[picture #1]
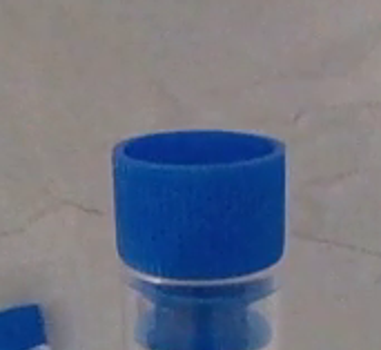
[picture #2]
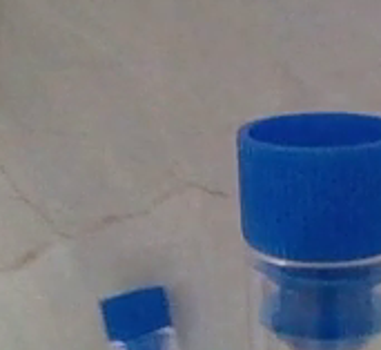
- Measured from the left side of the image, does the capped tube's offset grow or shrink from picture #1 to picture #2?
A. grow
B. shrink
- A
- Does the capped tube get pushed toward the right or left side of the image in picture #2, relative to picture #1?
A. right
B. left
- A
